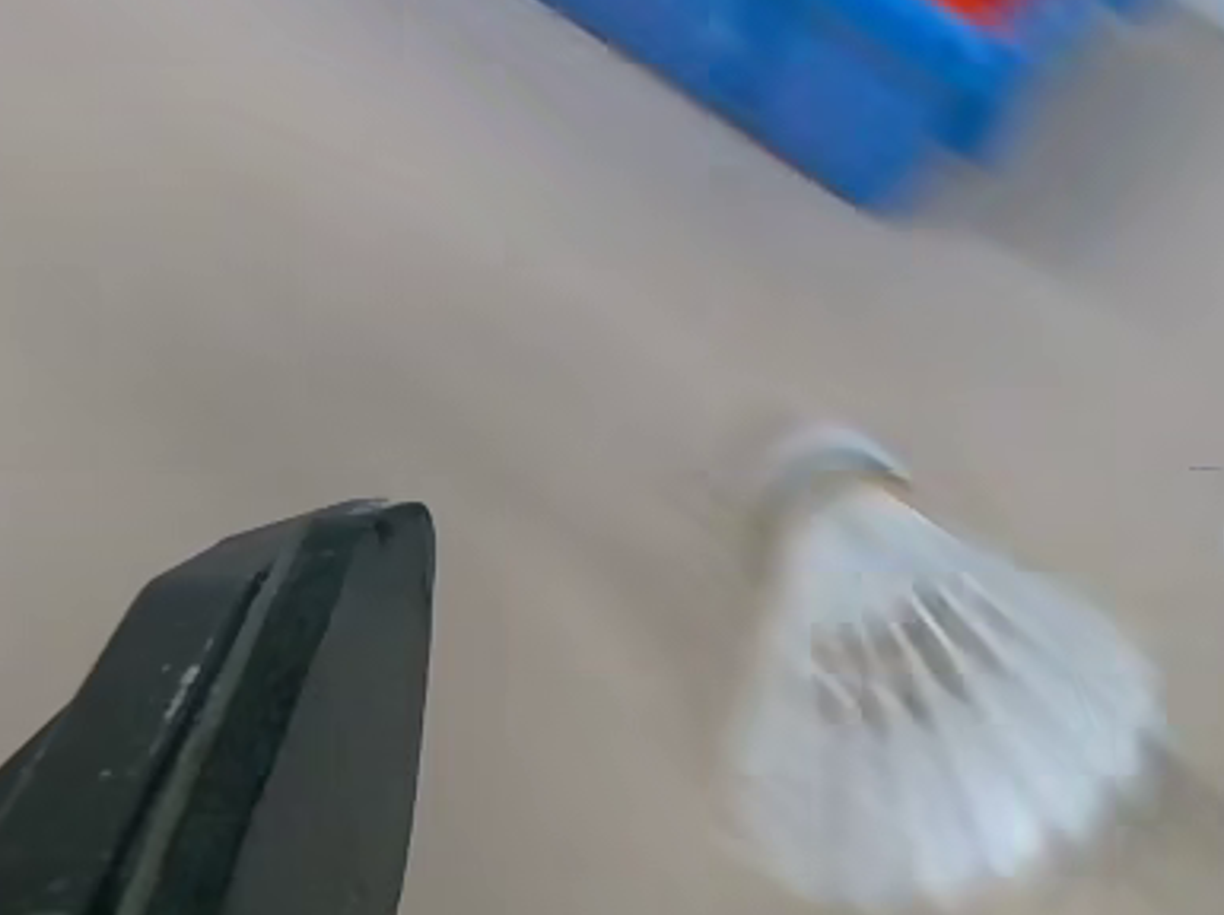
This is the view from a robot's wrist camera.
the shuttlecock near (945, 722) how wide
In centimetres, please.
approximately 6.7 cm
